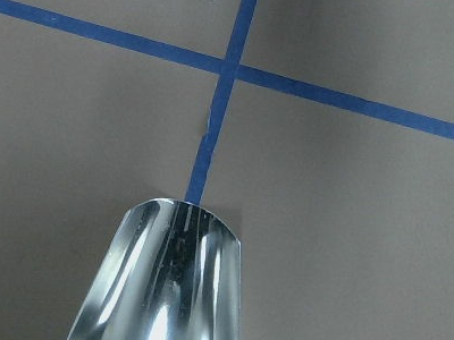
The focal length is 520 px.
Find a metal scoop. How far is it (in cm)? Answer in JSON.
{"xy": [154, 329], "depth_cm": 29.5}
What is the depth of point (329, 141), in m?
0.332
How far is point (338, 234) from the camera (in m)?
0.327
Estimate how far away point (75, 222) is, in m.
0.328
